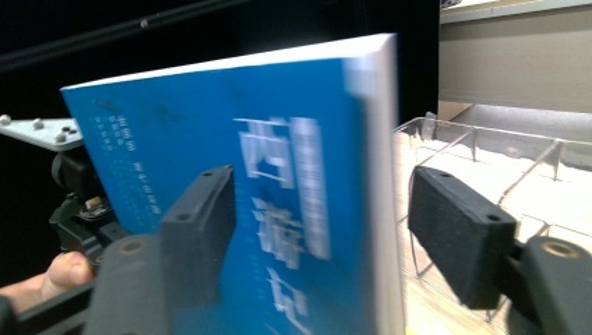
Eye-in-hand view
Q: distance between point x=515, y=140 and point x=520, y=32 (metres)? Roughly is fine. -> 1.26 m
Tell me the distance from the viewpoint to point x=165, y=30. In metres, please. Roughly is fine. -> 1.13 m
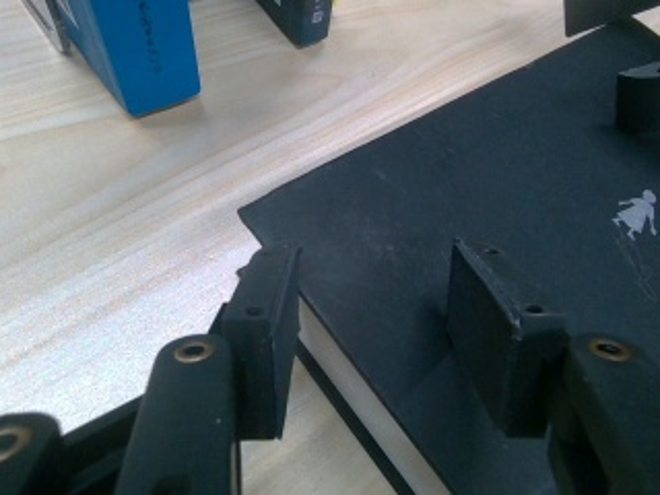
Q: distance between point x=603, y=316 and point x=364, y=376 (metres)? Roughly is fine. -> 0.07 m
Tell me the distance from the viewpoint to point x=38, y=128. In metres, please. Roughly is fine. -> 0.16 m
